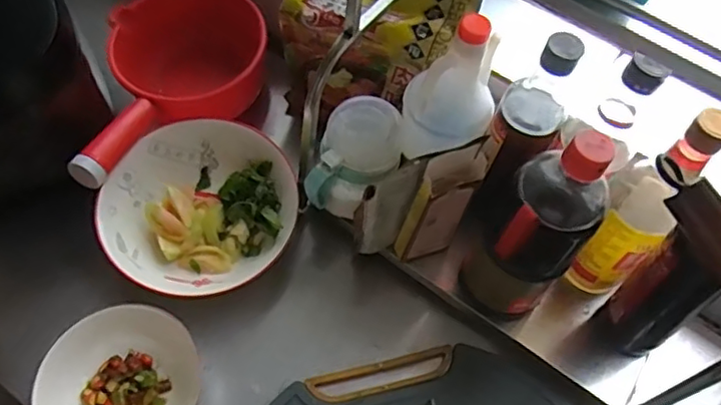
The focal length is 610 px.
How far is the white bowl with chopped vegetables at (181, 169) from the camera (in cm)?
64.2
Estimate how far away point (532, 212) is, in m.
0.50
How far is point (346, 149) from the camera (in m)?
0.57
